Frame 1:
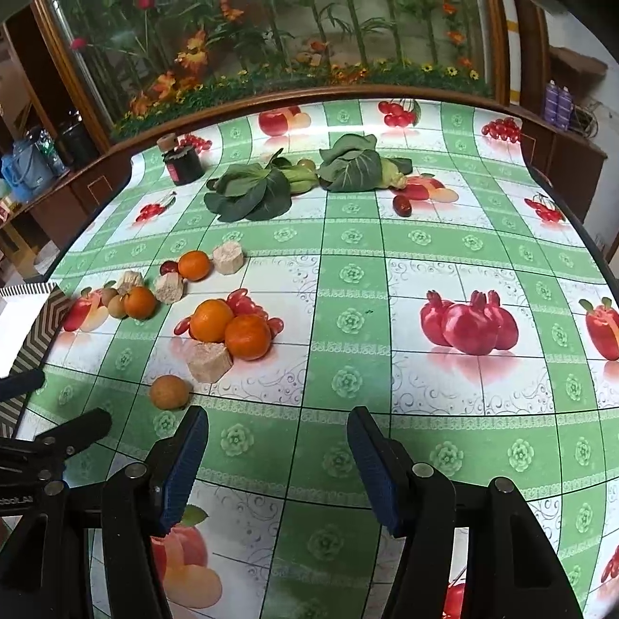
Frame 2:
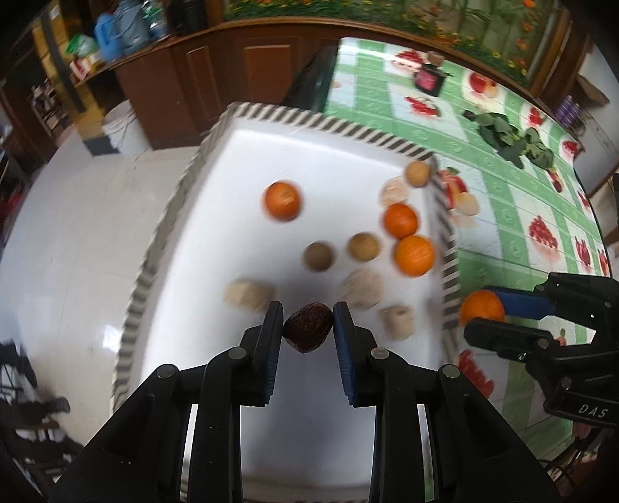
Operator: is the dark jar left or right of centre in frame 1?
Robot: left
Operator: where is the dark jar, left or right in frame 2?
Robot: right
